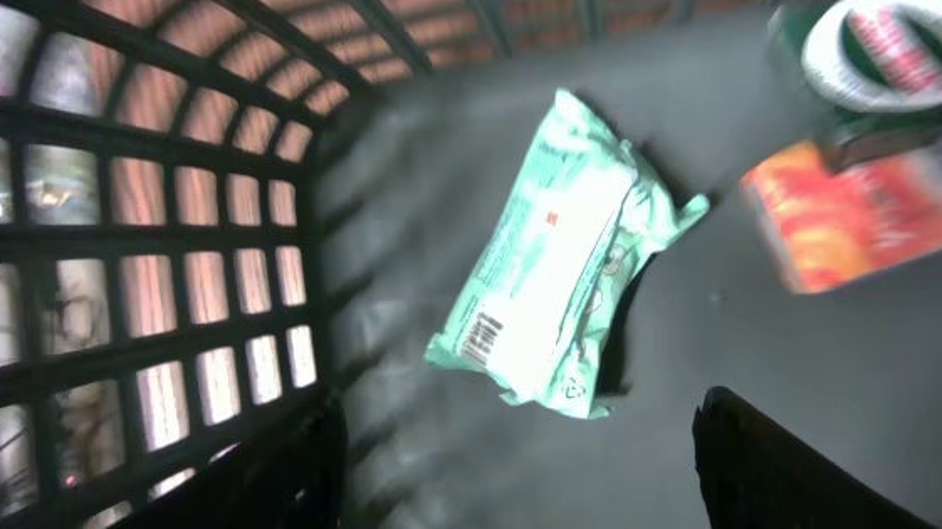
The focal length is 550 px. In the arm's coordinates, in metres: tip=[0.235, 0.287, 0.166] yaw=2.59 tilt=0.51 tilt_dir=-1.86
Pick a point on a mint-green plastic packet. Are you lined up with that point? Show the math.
Mint-green plastic packet: pixel (553, 252)
Where the gripper would land: (556, 326)
Error right in the image: about -0.002 m
Error up in the image: about 0.027 m
Image right, in the arm's axes = (cos(yaw), sin(yaw)) = (cos(2.59), sin(2.59)) = (-0.852, 0.524)
Image up, in the arm's axes = (-sin(yaw), cos(yaw)) = (-0.524, -0.852)
Move = error right * image right + error up * image up = -0.002 * (-0.852, 0.524) + 0.027 * (-0.524, -0.852) = (-0.012, -0.024) m
Goal = tip + move = (0.235, 0.287) + (-0.012, -0.024) = (0.223, 0.263) m
Length of the move = sqrt((-0.012)^2 + (-0.024)^2) = 0.027 m
Lined up (within 0.02 m)? 0.027 >= 0.02, so no
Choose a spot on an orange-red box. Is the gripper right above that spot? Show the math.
Orange-red box: pixel (884, 219)
Where the gripper would land: (556, 326)
Error right in the image: about 0.117 m
Error up in the image: about 0.041 m
Image right, in the arm's axes = (cos(yaw), sin(yaw)) = (cos(2.59), sin(2.59)) = (-0.852, 0.524)
Image up, in the arm's axes = (-sin(yaw), cos(yaw)) = (-0.524, -0.852)
Move = error right * image right + error up * image up = 0.117 * (-0.852, 0.524) + 0.041 * (-0.524, -0.852) = (-0.121, 0.026) m
Goal = tip + move = (0.235, 0.287) + (-0.121, 0.026) = (0.114, 0.313) m
Length of the move = sqrt((-0.121)^2 + 0.026^2) = 0.124 m
Lined up (within 0.02 m)? 0.124 >= 0.02, so no
